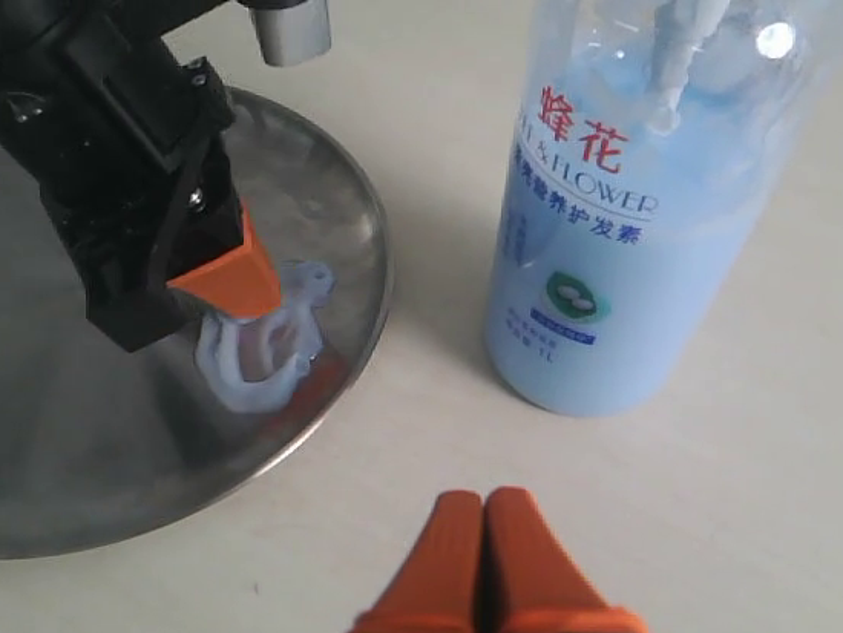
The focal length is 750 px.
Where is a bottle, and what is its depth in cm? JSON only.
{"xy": [665, 106], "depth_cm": 20.3}
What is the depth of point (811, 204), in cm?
42.2
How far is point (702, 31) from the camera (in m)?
0.194
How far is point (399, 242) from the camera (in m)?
0.384
